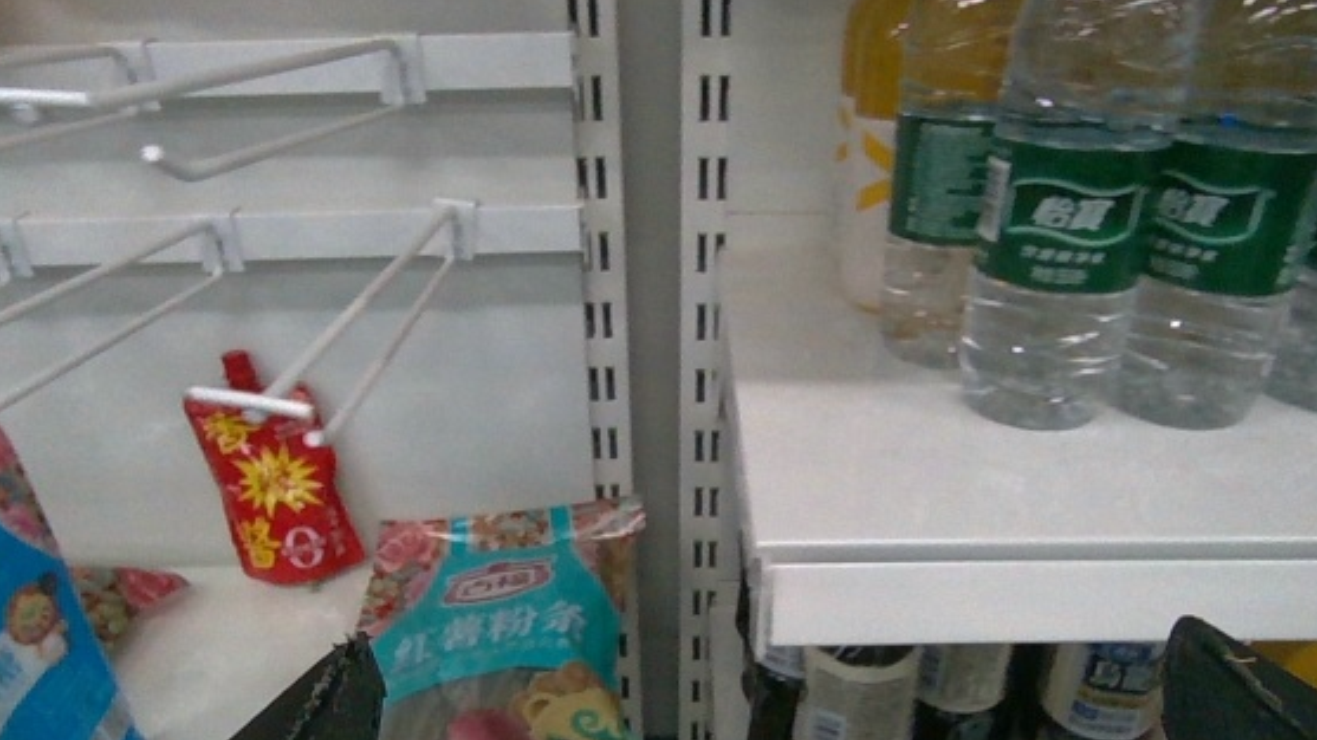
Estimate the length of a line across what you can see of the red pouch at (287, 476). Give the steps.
Actual size ≈ 8.9 cm
Edges: (223, 500), (334, 460)
Size in pixels = √((334 - 223)² + (500 - 460)²) = 118 px
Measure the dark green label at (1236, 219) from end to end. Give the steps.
Actual size ≈ 5.5 cm
Edges: (1230, 295), (1243, 149)
Size in pixels = √((1243 - 1230)² + (295 - 149)²) = 147 px
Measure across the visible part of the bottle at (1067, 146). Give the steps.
Actual size ≈ 5.8 cm
Edges: (995, 131), (1153, 164)
Size in pixels = √((1153 - 995)² + (164 - 131)²) = 161 px
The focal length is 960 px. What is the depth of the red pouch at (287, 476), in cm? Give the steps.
Depth = focal length × actual size / size in pixels = 960 × 8.9 / 118 = 72.4 cm
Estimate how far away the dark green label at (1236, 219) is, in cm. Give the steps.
Depth = focal length × actual size / size in pixels = 960 × 5.5 / 147 = 35.9 cm
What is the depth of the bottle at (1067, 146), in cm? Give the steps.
Depth = focal length × actual size / size in pixels = 960 × 5.8 / 161 = 34.6 cm
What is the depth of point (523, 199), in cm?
61.2
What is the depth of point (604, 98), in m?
0.596
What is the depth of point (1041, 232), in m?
0.363
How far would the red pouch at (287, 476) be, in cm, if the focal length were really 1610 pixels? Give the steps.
Depth = focal length × actual size / size in pixels = 1610 × 8.9 / 118 = 121.4 cm
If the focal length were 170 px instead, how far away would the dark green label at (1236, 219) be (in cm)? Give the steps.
Depth = focal length × actual size / size in pixels = 170 × 5.5 / 147 = 6.4 cm
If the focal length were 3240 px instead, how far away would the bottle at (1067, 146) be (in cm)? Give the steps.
Depth = focal length × actual size / size in pixels = 3240 × 5.8 / 161 = 116.7 cm
